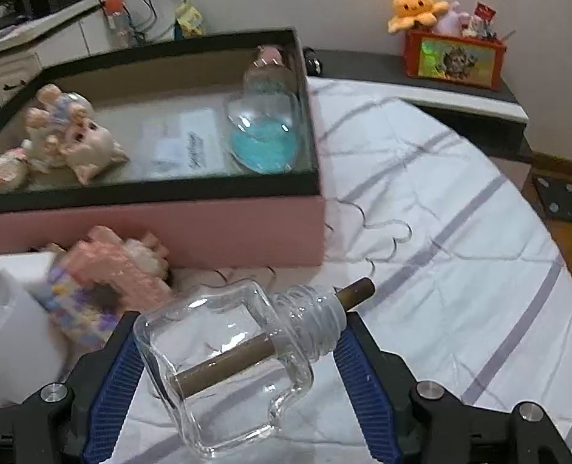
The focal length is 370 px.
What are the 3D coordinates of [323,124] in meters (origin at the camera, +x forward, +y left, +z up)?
(0.288, -0.031, 0.084)

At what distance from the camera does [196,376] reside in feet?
0.31

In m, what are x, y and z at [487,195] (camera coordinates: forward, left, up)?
(0.226, -0.137, 0.023)

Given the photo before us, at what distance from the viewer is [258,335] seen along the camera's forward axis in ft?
0.35

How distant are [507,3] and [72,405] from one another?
4.913 feet

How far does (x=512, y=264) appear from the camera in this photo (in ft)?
0.61

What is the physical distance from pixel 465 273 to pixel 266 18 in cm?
131.2

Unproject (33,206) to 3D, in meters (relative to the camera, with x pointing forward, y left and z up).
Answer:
(0.165, 0.133, 0.013)

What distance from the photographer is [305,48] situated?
46.22 inches

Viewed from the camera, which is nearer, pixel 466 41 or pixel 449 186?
pixel 449 186

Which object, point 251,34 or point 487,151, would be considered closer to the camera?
point 251,34

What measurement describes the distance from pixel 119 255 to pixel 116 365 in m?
0.08

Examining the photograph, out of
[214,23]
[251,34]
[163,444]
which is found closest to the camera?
[163,444]

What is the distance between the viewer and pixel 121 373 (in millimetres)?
83

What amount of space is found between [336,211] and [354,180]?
3.2 centimetres

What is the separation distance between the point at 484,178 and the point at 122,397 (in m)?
0.25

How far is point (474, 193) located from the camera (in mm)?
227

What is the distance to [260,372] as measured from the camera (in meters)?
0.10

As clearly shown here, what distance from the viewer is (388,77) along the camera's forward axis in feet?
3.50

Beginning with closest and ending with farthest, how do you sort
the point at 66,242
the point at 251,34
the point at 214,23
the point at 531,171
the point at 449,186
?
1. the point at 66,242
2. the point at 449,186
3. the point at 251,34
4. the point at 214,23
5. the point at 531,171

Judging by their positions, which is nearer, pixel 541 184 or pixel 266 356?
pixel 266 356

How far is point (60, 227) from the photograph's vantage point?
0.571 ft

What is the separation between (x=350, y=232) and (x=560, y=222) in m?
1.41
